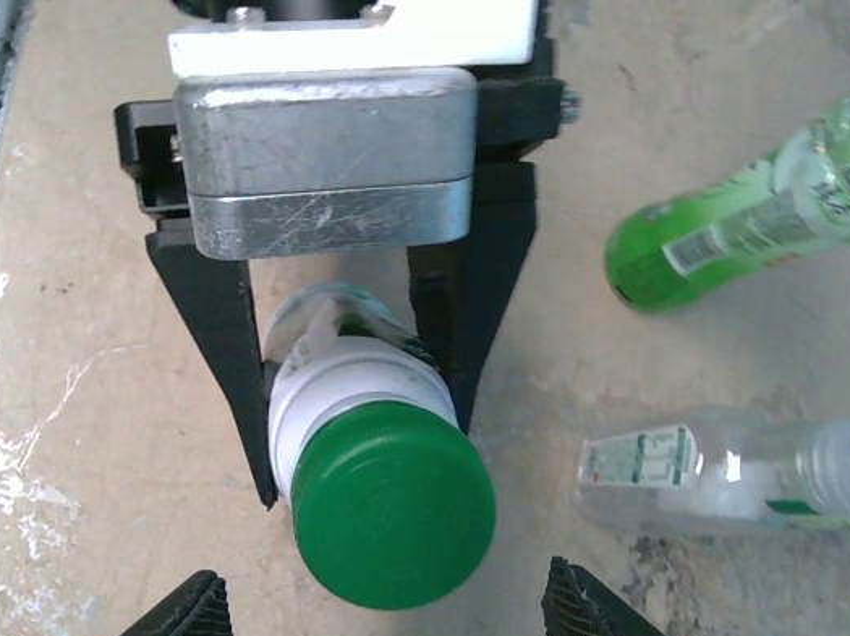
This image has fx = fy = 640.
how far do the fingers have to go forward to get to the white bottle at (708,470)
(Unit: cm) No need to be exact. 17 centimeters
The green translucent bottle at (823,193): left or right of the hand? right
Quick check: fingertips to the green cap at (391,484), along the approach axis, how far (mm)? 27 millimeters
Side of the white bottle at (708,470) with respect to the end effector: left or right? right
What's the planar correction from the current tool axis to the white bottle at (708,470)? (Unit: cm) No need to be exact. 15 centimeters to the right, then 10 centimeters down
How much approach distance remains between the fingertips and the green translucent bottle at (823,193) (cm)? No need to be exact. 22 centimeters
